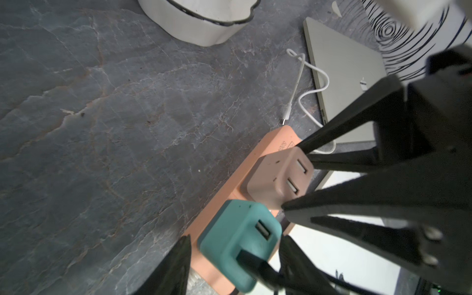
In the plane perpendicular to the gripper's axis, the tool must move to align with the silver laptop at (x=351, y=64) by 24.1 centimeters right and 8.2 centimeters up.
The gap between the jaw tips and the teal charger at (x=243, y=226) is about 1.2 centimeters.
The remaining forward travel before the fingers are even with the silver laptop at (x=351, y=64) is 31.2 centimeters.
